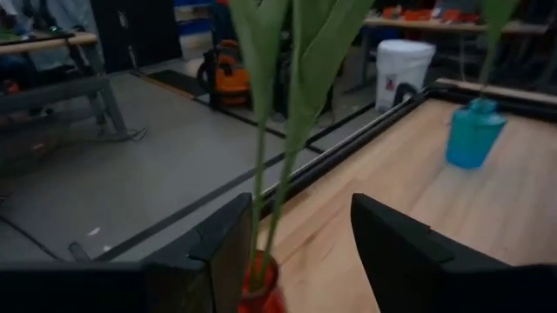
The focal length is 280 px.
I need to know which of point (132, 185) and point (257, 260) is farther from the camera.
Point (132, 185).
I want to know how far point (65, 198) is from the camera. Use meters.
About 1.749 meters.
Estimate depth: point (499, 183). Use meters.
About 0.402 meters.
is point (459, 233) further away than 0.14 meters from cam
Return a boolean.
True
Quick one: depth of point (480, 156) (meters)?
About 0.426 meters.
Give me the range from the camera to point (191, 104). Use meters.
About 2.998 meters.
